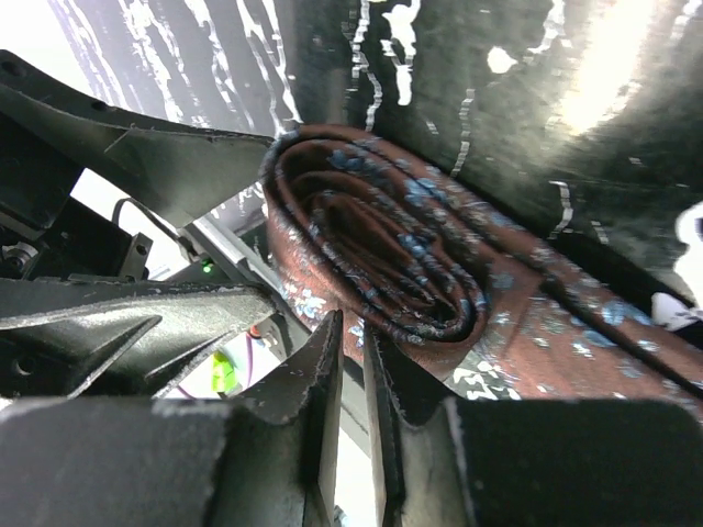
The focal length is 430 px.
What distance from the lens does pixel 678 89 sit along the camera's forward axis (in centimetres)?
7.6

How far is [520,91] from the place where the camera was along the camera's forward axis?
0.323 feet

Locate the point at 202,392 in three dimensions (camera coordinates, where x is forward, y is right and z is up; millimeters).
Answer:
(824, -295, -239)

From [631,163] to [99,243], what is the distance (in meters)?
0.210

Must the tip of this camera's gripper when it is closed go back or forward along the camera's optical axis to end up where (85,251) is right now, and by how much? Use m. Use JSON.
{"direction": "forward", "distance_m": 0.042}

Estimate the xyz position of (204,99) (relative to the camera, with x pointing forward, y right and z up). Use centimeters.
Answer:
(24.0, -8.5, 9.5)

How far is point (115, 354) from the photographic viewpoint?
14.0 cm

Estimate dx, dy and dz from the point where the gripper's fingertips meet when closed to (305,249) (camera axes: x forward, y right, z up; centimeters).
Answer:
(-1.9, -1.3, 2.5)

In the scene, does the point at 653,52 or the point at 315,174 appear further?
the point at 315,174

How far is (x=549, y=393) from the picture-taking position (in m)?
0.129

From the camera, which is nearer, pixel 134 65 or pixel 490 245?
pixel 490 245

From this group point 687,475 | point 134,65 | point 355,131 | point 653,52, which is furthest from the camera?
point 134,65

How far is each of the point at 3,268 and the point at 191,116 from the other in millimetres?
151

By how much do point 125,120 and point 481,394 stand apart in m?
0.193

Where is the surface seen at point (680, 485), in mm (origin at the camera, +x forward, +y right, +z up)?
(30, 23, -16)

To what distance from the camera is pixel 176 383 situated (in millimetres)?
155

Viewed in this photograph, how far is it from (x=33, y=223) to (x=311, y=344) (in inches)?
5.15

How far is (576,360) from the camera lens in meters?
0.114

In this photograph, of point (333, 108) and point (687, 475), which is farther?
point (333, 108)

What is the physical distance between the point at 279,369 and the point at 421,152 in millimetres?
79

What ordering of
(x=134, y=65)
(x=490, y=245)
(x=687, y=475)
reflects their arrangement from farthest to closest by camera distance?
(x=134, y=65) → (x=490, y=245) → (x=687, y=475)

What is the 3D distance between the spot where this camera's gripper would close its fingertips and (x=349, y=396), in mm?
196

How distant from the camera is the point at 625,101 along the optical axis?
83mm

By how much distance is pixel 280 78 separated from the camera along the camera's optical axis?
17.1cm

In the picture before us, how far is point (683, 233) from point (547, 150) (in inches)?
1.31

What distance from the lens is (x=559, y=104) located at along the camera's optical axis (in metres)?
0.093

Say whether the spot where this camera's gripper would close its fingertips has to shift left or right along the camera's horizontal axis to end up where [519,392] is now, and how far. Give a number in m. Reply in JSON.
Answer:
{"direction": "right", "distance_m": 0.062}
